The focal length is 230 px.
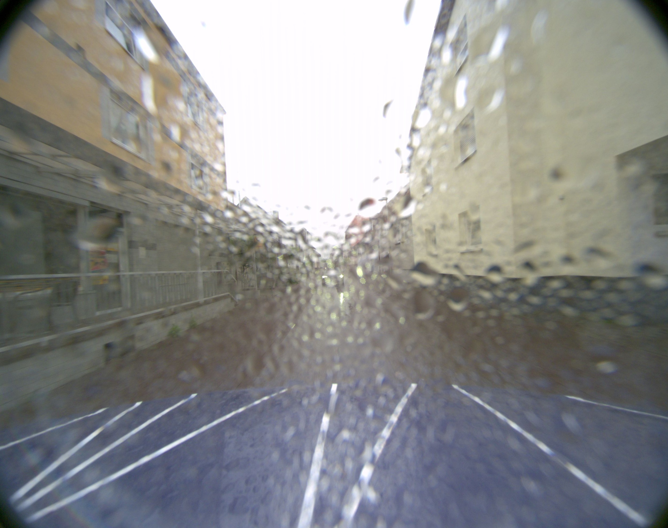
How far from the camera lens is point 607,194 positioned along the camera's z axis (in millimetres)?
4422

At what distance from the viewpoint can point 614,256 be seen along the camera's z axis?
4354mm

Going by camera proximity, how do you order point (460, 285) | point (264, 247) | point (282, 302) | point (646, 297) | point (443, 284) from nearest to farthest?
point (646, 297), point (460, 285), point (443, 284), point (282, 302), point (264, 247)

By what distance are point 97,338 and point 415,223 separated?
1191 cm

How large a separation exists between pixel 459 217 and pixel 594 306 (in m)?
3.94

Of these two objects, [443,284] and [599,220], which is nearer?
[599,220]

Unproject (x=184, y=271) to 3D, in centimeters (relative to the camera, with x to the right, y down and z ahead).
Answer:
(-538, 17, 839)

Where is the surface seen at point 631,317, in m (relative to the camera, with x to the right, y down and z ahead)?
(5.39, 0.93, 4.27)

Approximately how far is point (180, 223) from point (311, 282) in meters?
15.4

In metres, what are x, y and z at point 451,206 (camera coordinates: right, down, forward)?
(4.04, -2.10, 8.17)

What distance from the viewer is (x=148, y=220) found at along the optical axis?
670 centimetres

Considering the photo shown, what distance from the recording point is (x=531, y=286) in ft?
17.3

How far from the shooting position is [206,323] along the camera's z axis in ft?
21.9

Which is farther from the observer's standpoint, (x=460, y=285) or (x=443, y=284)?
(x=443, y=284)

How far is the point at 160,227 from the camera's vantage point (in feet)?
24.0

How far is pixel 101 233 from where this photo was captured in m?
5.46

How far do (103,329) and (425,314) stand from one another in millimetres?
7784

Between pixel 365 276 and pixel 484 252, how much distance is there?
2249cm

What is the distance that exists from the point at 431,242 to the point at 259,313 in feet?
26.1

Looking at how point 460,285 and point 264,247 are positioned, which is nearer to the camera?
point 460,285

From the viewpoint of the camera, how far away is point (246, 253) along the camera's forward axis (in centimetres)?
1154

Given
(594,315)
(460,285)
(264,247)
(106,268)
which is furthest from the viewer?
(264,247)

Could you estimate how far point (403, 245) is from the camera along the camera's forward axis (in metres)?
15.8
